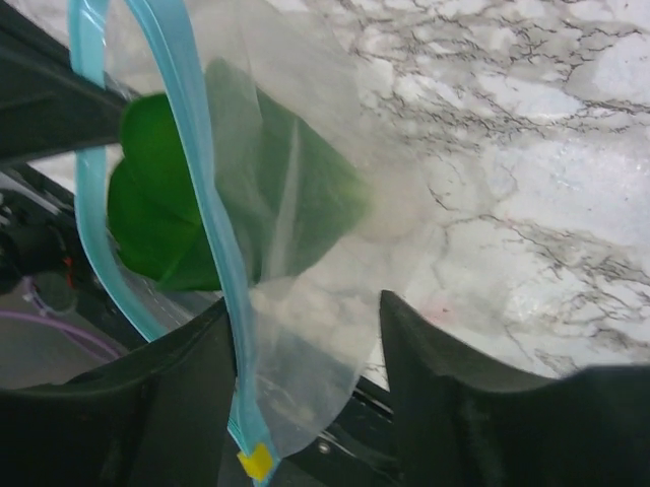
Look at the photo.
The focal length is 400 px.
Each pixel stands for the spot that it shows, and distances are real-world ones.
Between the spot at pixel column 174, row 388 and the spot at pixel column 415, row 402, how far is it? 2.0 in.
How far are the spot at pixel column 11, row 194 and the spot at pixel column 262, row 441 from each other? 21.9 in.
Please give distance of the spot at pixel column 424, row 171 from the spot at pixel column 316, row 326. 7.1 in.
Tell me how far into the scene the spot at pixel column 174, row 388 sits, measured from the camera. 3.1 in.
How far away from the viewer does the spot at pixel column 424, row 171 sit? 13.4 in.
